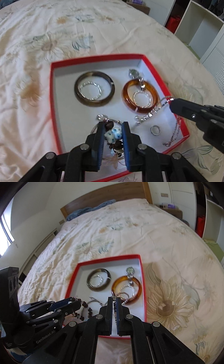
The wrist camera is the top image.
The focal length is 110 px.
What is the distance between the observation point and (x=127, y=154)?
0.071 metres

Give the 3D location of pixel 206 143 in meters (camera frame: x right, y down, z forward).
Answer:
(0.227, 0.124, 0.181)

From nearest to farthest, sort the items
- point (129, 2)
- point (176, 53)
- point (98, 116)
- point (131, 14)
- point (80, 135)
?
point (80, 135)
point (98, 116)
point (176, 53)
point (131, 14)
point (129, 2)

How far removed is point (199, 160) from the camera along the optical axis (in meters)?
0.157

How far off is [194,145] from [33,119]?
0.322 meters

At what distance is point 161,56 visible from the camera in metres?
0.305

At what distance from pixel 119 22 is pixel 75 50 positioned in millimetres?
262

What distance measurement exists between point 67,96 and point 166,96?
188 millimetres

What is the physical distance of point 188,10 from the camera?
88.7cm

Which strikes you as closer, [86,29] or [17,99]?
[17,99]

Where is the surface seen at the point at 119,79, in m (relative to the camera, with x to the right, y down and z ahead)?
(0.015, -0.024, 0.239)

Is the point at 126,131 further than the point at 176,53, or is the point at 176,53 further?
the point at 176,53

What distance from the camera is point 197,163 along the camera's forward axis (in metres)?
0.154

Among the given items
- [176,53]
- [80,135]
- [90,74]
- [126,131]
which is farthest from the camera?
[176,53]

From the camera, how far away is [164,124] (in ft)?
0.656

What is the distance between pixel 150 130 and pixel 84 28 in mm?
360

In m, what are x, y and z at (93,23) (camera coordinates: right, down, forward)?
(-0.069, -0.252, 0.372)

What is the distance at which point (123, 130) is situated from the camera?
99 millimetres

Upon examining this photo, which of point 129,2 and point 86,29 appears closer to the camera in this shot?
point 86,29

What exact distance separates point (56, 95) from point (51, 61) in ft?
0.330

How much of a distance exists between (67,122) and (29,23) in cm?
52.2

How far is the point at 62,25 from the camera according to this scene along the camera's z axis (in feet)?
1.140

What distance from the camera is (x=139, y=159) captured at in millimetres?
66
